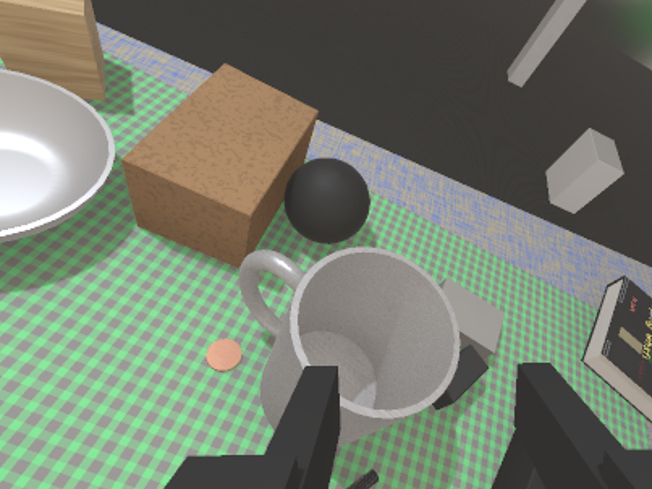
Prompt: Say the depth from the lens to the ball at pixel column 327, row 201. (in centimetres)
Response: 26

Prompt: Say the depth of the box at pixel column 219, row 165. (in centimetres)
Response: 25

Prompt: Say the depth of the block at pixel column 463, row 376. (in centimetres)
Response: 24

